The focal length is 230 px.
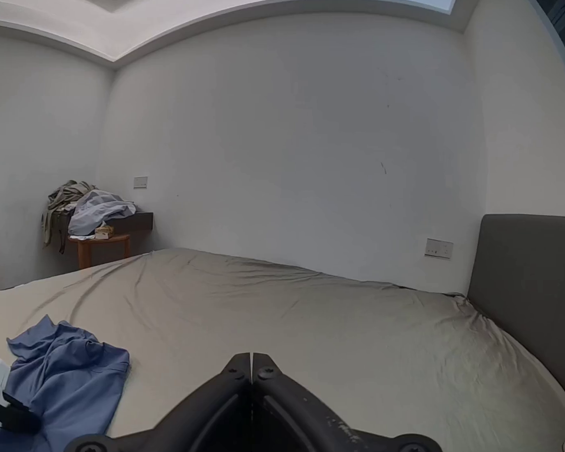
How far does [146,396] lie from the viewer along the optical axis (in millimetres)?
288

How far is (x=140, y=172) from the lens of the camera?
5.520 ft

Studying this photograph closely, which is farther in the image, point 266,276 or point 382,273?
point 382,273

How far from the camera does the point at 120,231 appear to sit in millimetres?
1273

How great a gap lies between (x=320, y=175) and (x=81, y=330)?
1.291 metres

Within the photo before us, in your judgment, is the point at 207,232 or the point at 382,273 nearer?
the point at 382,273

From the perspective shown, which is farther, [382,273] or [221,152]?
[221,152]

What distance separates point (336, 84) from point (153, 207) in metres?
1.575

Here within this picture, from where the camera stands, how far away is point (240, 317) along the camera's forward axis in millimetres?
680

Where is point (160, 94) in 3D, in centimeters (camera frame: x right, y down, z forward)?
(-98.9, -115.8, 161.3)

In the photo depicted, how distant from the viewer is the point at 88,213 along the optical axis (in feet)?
3.608

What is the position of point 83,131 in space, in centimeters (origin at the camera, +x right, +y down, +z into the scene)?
(-189.2, -101.0, 160.4)

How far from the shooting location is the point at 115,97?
5.868 ft

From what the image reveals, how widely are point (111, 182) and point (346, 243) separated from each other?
210.6cm

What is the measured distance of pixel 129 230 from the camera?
137.9cm

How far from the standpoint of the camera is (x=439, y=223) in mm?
1139

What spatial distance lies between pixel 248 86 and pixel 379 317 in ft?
5.050

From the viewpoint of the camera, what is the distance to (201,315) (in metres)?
0.650

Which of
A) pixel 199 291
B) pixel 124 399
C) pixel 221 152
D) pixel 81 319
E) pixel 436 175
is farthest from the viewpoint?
pixel 221 152

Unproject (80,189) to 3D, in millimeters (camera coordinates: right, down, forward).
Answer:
(-1679, -369, 1459)

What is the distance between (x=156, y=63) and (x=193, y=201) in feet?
4.840

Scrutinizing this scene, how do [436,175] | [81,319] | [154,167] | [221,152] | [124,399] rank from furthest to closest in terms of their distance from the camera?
[154,167] > [221,152] > [436,175] > [81,319] > [124,399]

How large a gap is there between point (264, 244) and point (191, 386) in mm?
1086
